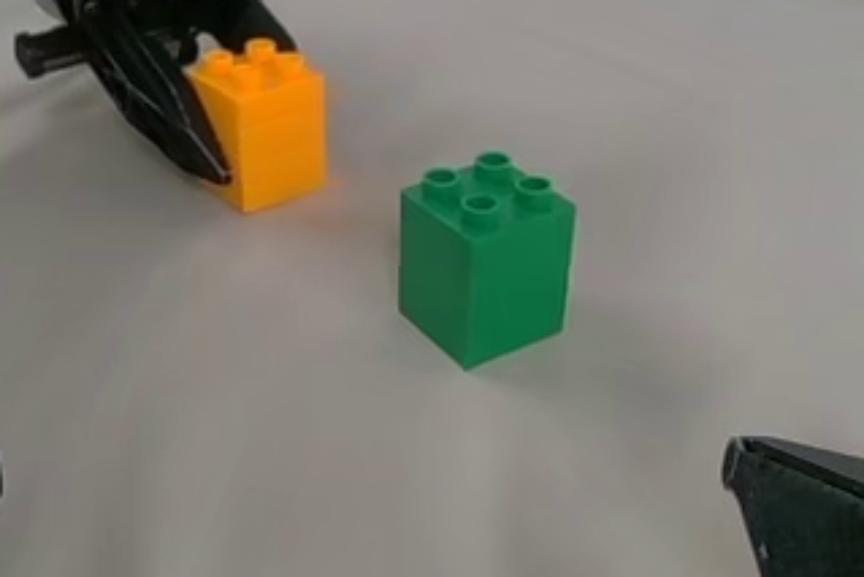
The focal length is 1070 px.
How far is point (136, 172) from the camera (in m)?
0.369
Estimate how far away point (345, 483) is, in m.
0.244
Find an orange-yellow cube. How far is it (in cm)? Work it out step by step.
Pixel: (264, 98)
Edges: (250, 41), (278, 202)
Size in the image = √((278 − 250)² + (202 − 41)²) = 163 px
Physical size ≈ 5.0 cm
Distance from the camera = focal length × physical size / size in the image = 1070 × 5.0 / 163 = 32.8 cm
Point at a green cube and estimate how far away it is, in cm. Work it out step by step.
Pixel: (486, 231)
Edges: (483, 362), (490, 156)
Size in the image = √((490 − 483)² + (362 − 156)²) = 206 px
Physical size ≈ 5.3 cm
Distance from the camera = focal length × physical size / size in the image = 1070 × 5.3 / 206 = 27.5 cm
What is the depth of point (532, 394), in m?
0.265
